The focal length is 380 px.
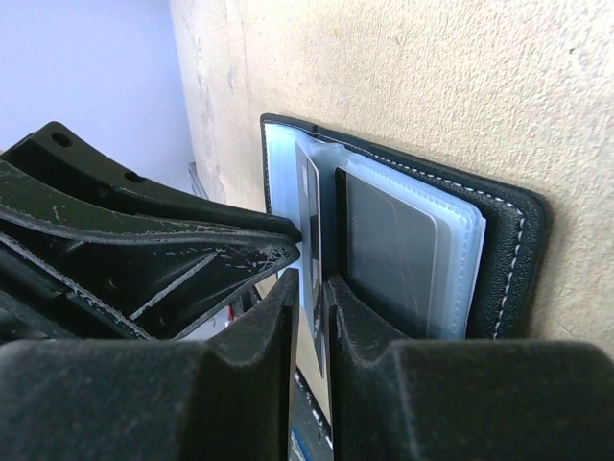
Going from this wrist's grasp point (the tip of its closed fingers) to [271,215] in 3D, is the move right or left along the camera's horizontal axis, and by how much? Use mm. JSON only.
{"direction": "left", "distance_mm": 19}

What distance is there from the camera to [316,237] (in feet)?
0.490

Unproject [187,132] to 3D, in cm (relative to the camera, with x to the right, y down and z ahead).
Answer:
(-21.2, -17.5, 63.4)

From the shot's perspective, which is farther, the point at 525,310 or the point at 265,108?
the point at 265,108

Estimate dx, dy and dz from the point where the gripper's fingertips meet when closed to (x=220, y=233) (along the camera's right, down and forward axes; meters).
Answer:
(-0.038, -0.017, 0.010)

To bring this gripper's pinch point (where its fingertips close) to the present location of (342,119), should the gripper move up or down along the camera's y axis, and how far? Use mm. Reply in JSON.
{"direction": "up", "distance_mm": 57}

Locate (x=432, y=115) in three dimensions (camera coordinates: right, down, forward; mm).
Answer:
(29, -29, 92)

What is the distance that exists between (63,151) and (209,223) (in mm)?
70

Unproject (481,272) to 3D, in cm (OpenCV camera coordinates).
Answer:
(3.7, 0.8, 8.3)

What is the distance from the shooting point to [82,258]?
155mm

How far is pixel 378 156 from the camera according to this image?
11.4 cm

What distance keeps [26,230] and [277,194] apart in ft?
0.348

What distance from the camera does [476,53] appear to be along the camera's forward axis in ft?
0.250

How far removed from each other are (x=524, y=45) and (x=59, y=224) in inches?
5.97

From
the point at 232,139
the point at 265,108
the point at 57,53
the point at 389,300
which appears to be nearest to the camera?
the point at 389,300

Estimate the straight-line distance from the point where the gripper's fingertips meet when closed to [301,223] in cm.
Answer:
3.2

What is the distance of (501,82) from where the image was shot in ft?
0.238

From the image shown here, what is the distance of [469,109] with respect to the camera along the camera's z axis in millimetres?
81

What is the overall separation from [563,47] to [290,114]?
134 millimetres

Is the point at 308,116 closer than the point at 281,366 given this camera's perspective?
No

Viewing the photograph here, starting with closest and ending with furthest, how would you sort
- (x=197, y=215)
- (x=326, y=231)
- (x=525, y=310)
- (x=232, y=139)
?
1. (x=525, y=310)
2. (x=326, y=231)
3. (x=197, y=215)
4. (x=232, y=139)

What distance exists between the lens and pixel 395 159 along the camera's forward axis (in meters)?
0.106

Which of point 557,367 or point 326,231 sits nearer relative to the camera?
point 557,367

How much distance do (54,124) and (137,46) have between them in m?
0.472

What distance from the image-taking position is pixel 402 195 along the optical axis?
0.102 m

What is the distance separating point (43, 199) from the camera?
5.50 inches

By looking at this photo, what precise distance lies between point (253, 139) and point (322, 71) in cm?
12.0
